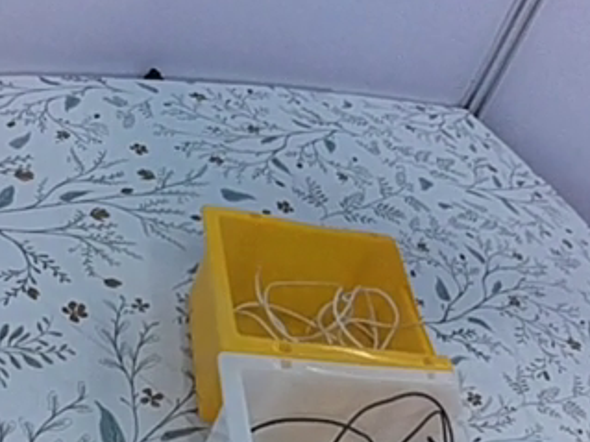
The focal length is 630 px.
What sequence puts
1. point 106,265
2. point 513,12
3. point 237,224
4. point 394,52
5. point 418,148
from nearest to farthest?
1. point 237,224
2. point 106,265
3. point 418,148
4. point 394,52
5. point 513,12

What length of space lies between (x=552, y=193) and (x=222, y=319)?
2.232 ft

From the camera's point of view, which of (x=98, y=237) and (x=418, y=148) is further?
(x=418, y=148)

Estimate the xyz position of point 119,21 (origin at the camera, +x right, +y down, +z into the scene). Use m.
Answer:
(-0.188, -0.221, 0.649)

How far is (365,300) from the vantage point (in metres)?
0.450

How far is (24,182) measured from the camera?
0.469 m

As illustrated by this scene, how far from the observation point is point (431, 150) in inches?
31.41

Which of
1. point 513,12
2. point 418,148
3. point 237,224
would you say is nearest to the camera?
point 237,224

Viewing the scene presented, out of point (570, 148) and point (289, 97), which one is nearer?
point (289, 97)

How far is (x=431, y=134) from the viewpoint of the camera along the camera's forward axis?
0.848 meters

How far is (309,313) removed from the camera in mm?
434

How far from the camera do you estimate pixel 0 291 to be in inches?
14.83

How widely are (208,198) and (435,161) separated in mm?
353

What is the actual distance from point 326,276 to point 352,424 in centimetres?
11.9

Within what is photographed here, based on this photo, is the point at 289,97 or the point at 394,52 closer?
the point at 289,97

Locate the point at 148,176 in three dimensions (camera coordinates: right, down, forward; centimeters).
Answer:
(-12.5, -3.9, 53.2)

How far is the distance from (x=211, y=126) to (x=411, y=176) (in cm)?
23.7

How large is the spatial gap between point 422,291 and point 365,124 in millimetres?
300

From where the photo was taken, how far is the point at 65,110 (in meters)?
0.570

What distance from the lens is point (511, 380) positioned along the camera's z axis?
0.495 m

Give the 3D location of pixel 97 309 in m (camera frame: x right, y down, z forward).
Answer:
(-0.130, 0.057, 0.396)

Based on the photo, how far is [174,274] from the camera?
1.474 feet

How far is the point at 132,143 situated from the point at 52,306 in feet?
0.719
